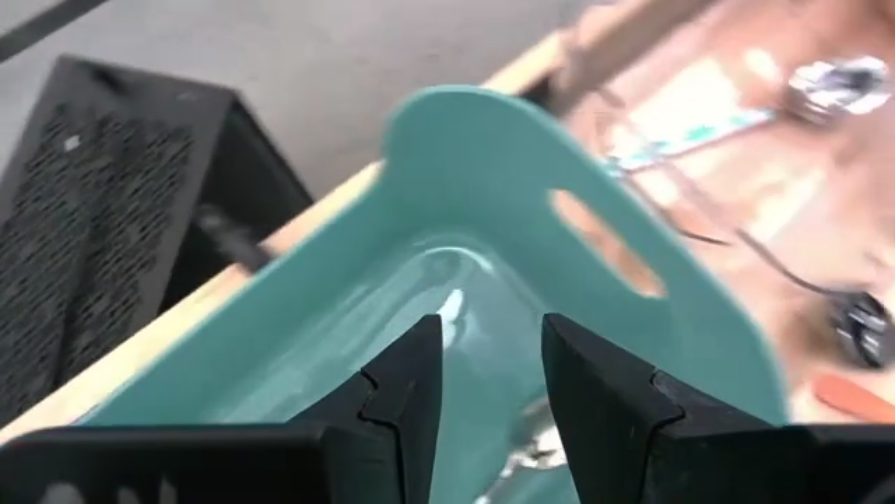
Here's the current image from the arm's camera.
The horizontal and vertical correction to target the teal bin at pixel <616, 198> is 48 millimetres right and 20 millimetres up.
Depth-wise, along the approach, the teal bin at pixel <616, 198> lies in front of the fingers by 63 millimetres.
